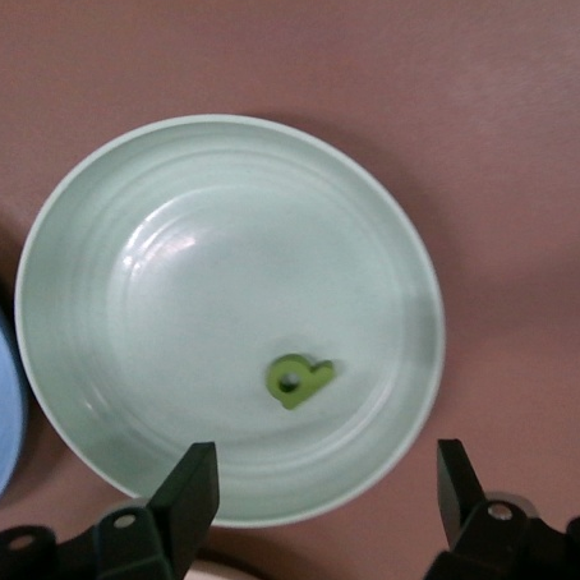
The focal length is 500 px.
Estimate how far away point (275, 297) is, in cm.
24.6
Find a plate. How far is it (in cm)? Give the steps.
Position in the image: (211, 248)
Edge pixels: (25, 249), (437, 387)
Size in the image = √((437 − 25)² + (387 − 249)²) = 434 px
Actual size ≈ 19.6 cm
Distance = focal length × actual size / size in the image = 500 × 19.6 / 434 = 22.6 cm
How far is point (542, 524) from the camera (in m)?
0.11
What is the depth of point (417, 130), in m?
0.23
